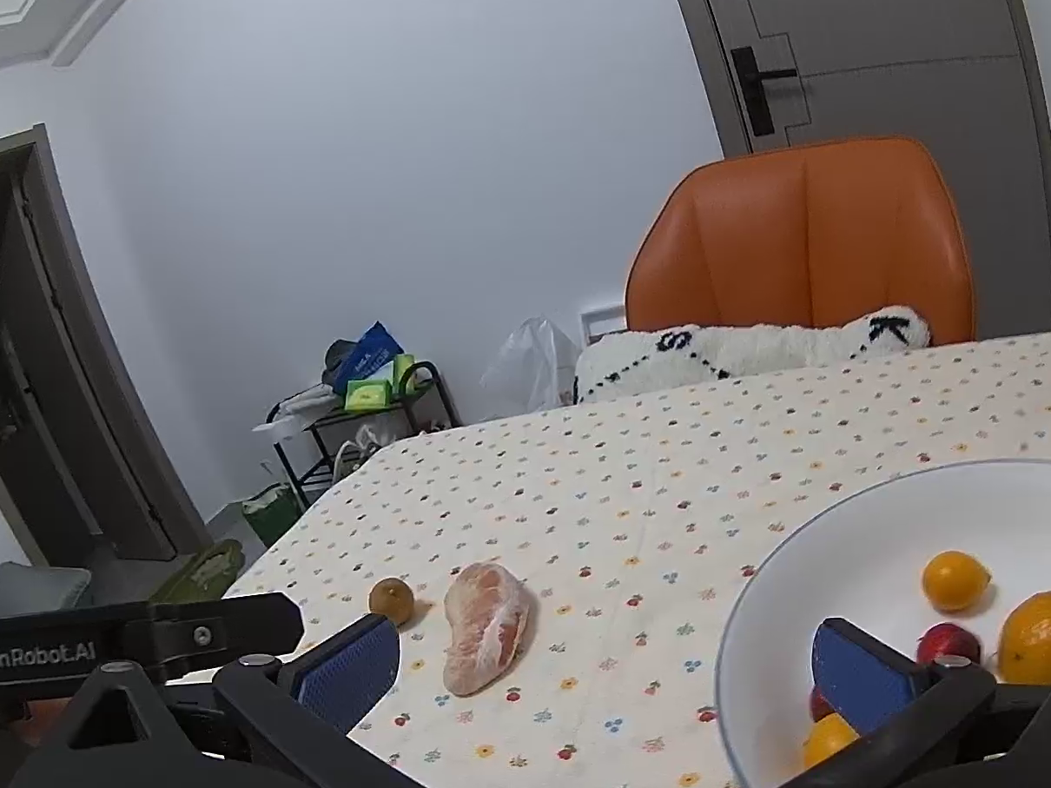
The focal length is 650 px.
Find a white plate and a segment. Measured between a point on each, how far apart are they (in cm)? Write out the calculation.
White plate: pixel (1045, 493), depth: about 23.0 cm
Segment: pixel (491, 627), depth: about 29.6 cm
Difference across the image: about 25.0 cm
Depth difference = 29.6 - 23.0 = 6.6 cm
Distance = sqrt(difference across the image^2 + depth difference^2) = sqrt(25.0^2 + 6.6^2) = 25.9 cm
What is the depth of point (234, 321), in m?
2.096
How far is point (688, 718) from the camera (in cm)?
23.6
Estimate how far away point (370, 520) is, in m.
0.480
